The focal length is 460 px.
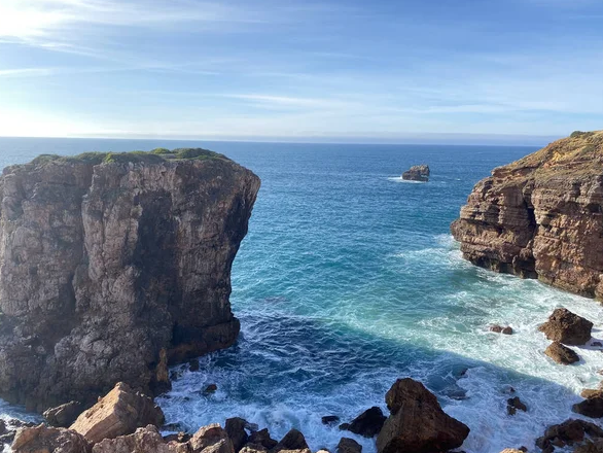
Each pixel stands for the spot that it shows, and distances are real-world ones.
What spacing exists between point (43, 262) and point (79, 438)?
2003cm

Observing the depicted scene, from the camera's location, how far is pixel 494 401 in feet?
120

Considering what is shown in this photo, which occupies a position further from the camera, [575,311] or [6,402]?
[575,311]

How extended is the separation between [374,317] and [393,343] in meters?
5.97

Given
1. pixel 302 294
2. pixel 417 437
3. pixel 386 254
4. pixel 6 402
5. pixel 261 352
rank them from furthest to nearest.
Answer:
pixel 386 254, pixel 302 294, pixel 261 352, pixel 6 402, pixel 417 437

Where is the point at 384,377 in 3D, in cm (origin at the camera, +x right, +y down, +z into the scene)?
(729, 1327, 4056)

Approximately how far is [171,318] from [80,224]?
11745 millimetres

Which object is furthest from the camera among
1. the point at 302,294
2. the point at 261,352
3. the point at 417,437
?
the point at 302,294

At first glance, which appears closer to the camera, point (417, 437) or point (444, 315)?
point (417, 437)

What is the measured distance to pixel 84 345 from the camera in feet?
125

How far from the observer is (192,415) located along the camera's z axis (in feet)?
118

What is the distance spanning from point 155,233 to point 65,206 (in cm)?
804

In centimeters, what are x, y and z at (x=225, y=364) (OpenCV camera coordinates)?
(-714, 1307, 4350)

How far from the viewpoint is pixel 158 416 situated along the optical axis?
112 feet

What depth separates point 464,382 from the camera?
3906cm

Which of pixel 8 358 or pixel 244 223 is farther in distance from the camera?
pixel 244 223

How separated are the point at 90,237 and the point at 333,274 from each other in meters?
34.7

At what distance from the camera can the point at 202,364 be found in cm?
4356

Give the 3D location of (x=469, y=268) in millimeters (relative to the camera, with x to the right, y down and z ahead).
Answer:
(24913, 6181, 68248)

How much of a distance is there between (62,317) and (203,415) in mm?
15215

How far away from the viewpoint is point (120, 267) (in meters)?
40.4

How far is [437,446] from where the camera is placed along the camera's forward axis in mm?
31029

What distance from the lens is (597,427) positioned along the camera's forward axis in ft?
106
